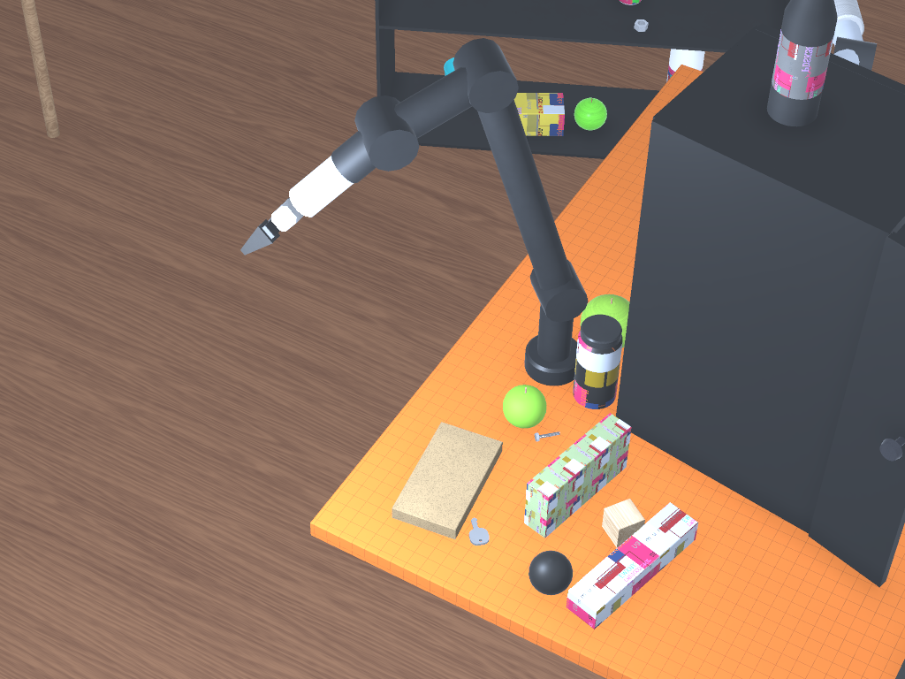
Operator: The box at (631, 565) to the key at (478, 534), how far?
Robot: It's about 0.21m.
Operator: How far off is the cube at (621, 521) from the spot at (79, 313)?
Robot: Around 1.66m, point to point.
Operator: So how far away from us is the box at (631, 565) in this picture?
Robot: 2.22m from the camera.
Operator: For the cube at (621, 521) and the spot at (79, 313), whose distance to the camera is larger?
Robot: The spot at (79, 313), it's more distant.
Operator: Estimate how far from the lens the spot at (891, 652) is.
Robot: It's 2.18m away.
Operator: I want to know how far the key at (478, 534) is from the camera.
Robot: 2.30m or so.
